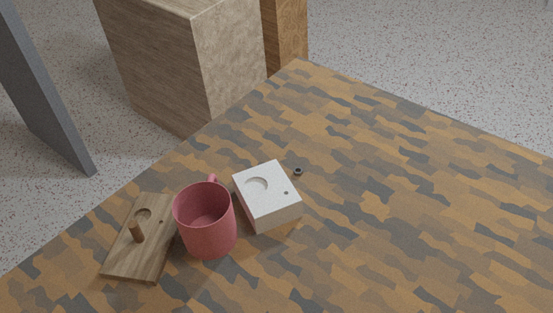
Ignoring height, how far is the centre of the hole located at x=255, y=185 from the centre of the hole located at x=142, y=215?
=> Around 16.0 centimeters
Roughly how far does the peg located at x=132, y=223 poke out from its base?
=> Around 3.4 centimeters
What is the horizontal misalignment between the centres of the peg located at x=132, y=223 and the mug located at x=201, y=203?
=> Around 9.3 centimeters
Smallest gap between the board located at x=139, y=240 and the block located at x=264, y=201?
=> Around 6.3 centimeters
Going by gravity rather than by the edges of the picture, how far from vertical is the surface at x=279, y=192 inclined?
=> Around 90°
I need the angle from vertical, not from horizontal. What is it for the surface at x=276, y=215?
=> Around 0°
